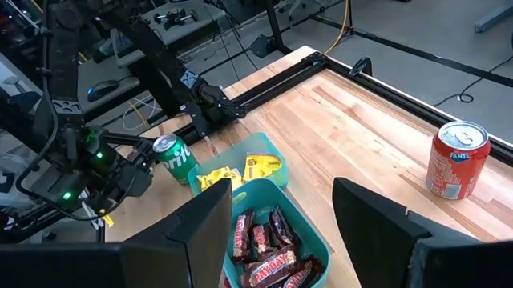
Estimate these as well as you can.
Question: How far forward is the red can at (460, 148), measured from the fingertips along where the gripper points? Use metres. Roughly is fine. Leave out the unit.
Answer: 0.22

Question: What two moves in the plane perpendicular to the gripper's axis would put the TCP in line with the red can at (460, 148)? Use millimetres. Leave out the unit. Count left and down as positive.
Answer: (-253, 69)

